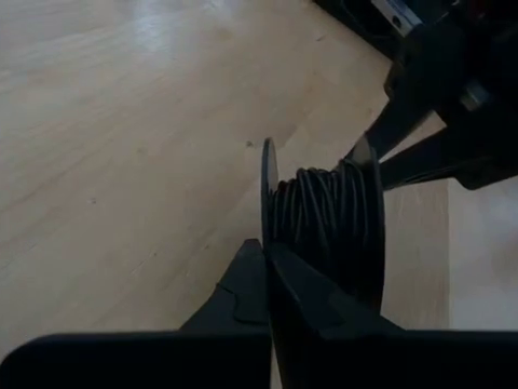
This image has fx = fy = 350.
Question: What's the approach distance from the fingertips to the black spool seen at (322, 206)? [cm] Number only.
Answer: 1.0

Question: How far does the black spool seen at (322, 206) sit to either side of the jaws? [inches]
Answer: right: 0.7

